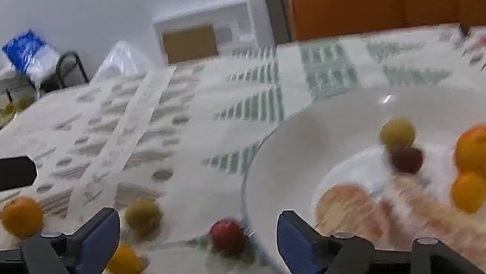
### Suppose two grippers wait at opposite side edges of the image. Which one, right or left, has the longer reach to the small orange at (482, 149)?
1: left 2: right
1: left

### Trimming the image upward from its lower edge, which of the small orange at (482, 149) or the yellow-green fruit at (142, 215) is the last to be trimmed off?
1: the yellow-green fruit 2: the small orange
2: the small orange

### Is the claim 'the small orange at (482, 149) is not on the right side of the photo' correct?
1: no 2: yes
1: no

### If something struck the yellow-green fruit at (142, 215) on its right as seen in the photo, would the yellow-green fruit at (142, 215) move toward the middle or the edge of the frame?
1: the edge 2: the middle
1: the edge

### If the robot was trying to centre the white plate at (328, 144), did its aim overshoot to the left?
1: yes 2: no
1: yes

